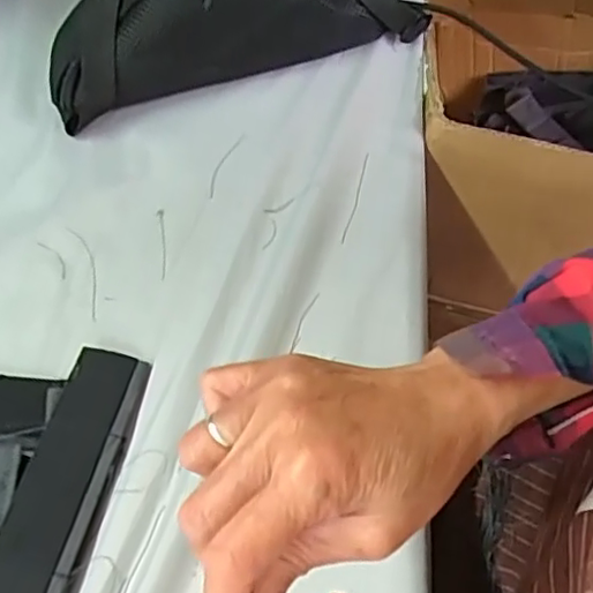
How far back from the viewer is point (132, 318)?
19.11 inches

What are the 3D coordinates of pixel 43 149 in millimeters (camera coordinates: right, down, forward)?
(-200, -119, 564)

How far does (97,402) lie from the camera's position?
0.46 m

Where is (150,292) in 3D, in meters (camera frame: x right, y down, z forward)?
(-0.102, -0.004, 0.497)

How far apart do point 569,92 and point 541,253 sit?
21.94 inches

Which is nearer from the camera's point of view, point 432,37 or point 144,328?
point 144,328

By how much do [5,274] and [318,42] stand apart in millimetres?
304

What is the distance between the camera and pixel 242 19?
21.35 inches

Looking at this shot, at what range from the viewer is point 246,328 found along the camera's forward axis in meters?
0.48

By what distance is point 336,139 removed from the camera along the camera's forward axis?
53.2 cm

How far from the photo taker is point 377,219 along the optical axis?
1.641 ft

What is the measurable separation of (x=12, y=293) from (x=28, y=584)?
202 millimetres

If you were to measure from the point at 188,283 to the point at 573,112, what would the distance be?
2.498ft

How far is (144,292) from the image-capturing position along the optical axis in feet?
1.63

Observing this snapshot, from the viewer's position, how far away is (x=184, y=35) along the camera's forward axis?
54.0 cm

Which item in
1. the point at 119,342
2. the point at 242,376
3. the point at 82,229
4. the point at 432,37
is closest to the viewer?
the point at 242,376

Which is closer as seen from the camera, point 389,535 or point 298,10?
point 389,535

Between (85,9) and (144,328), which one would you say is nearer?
(144,328)

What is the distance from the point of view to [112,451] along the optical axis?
1.437 ft

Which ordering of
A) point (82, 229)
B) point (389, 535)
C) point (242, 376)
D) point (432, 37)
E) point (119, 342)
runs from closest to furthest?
point (389, 535) → point (242, 376) → point (119, 342) → point (82, 229) → point (432, 37)

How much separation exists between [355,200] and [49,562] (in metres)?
0.30

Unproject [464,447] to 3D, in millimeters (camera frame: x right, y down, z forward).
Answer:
(66, 59, 268)

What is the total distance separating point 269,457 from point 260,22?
0.41 meters
